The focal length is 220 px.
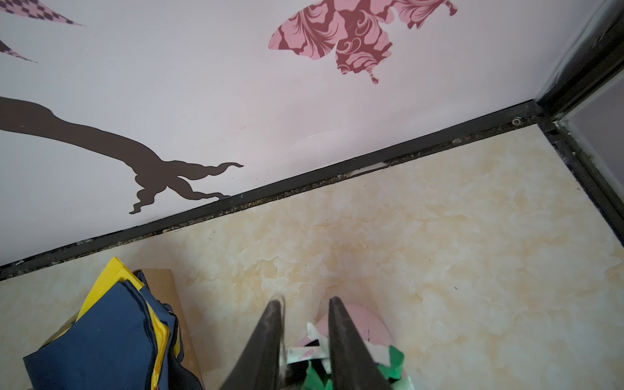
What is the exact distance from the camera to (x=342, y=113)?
1.018ft

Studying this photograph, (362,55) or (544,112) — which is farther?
(544,112)

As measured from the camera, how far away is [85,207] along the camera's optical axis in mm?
390

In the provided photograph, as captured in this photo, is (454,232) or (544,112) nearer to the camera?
(454,232)

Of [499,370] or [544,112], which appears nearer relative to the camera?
[499,370]

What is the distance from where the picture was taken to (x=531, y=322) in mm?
245

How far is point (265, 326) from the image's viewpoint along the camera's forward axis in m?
0.076

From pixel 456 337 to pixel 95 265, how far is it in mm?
623

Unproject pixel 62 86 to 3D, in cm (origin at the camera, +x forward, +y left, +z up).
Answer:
(20.8, 22.9, 8.7)

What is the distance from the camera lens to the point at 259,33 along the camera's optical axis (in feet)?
0.665

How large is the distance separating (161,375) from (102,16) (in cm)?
34.4

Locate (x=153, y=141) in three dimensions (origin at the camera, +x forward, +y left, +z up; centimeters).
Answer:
(29.2, 19.8, 5.4)

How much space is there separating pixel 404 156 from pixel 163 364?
1.396 feet

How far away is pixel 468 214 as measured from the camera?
11.61 inches

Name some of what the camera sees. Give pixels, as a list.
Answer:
- straw wrapper (305, 353)

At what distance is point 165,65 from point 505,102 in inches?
18.38

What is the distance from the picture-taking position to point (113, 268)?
0.334 m

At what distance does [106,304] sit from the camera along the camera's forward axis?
0.328 meters
